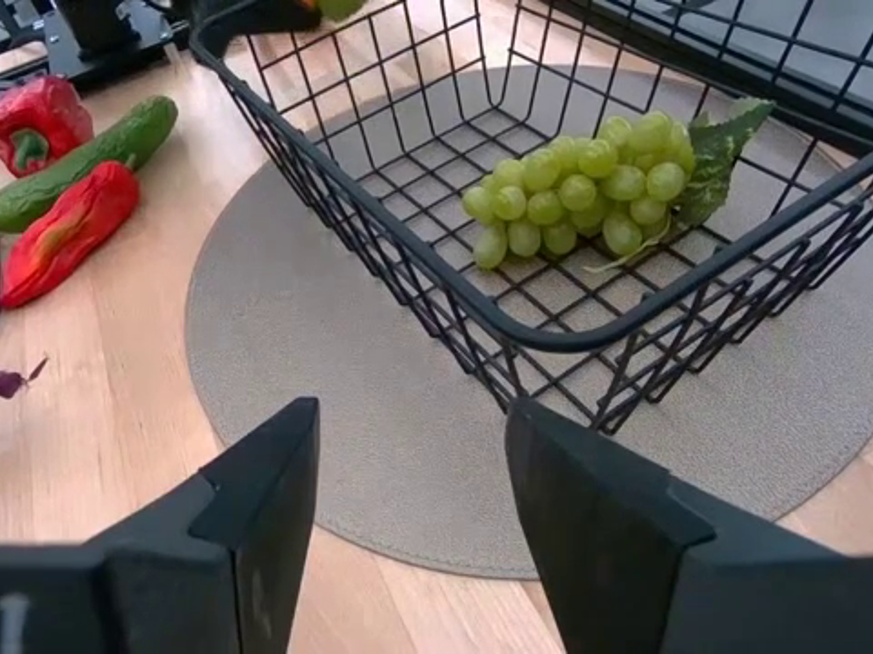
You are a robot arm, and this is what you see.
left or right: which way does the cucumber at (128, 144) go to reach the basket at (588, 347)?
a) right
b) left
a) right

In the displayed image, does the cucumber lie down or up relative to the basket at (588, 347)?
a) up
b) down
a) up

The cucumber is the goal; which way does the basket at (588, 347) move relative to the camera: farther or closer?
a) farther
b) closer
a) farther

